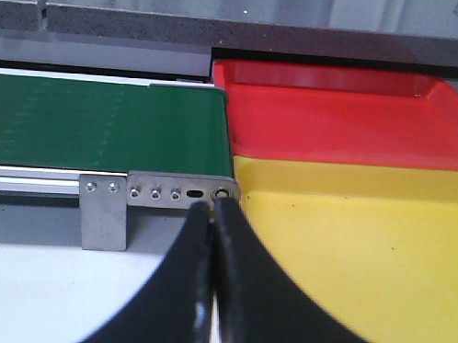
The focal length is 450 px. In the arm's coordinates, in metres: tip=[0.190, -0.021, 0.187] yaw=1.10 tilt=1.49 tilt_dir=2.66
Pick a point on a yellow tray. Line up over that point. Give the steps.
Yellow tray: pixel (399, 250)
Where the gripper would land: below the image
Offset right in the image ≈ 0.154 m
Offset up in the image ≈ 0.194 m
Image right, in the arm's axes = (cos(yaw), sin(yaw)) = (cos(1.10), sin(1.10)) = (0.454, 0.891)
Image up, in the arm's axes = (-sin(yaw), cos(yaw)) = (-0.891, 0.454)
Move = offset right × image right + offset up × image up = 0.154 × (0.454, 0.891) + 0.194 × (-0.891, 0.454) = (-0.103, 0.225) m
Goal = tip + move = (0.190, -0.021) + (-0.103, 0.225) = (0.087, 0.204) m
Distance to move = √((-0.103)² + 0.225²) = 0.247 m
Lined up before the move (within 0.02 m)? 0.247 ≥ 0.02, so no
